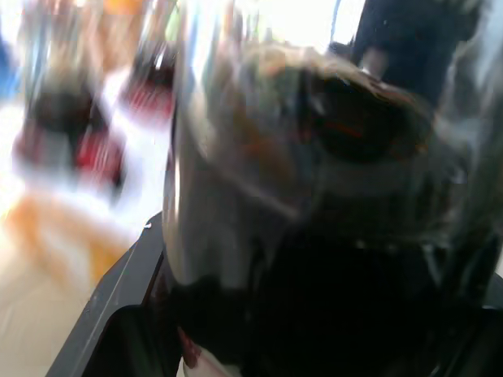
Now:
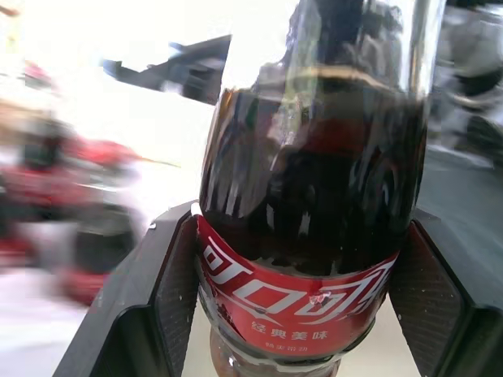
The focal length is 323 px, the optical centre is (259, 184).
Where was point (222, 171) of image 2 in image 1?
moved
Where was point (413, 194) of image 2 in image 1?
on the gripper
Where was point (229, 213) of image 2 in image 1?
moved
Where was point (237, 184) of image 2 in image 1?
moved
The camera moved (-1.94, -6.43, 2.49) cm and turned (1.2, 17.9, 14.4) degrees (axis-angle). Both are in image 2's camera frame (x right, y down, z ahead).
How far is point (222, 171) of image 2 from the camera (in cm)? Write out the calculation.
Same point in image 1: it moved, so can't triangulate
Depth ≈ 6.7 cm
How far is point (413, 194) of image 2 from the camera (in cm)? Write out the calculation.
Same point in image 1: it moves with the camera, so can't triangulate
Depth ≈ 6.9 cm
